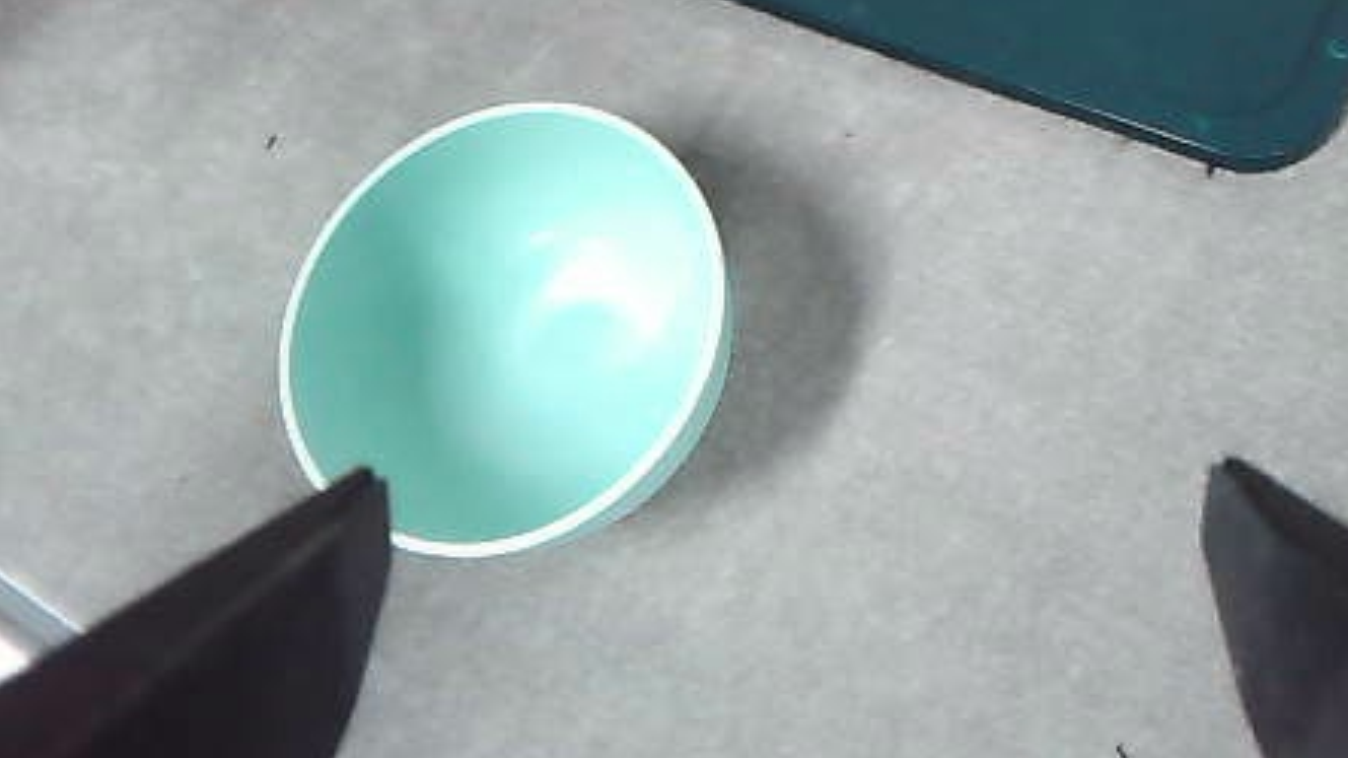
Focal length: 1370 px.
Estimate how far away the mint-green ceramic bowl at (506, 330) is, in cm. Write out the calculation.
Real size ≈ 11.9 cm
Edges: (281, 331), (731, 331)
Apparent size = 731 - 281 = 450 px
Distance = focal length * real size / apparent size = 1370 * 11.9 / 450 = 36.2 cm
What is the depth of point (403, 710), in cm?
36.8
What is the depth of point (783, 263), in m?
0.40
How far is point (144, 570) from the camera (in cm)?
40.4
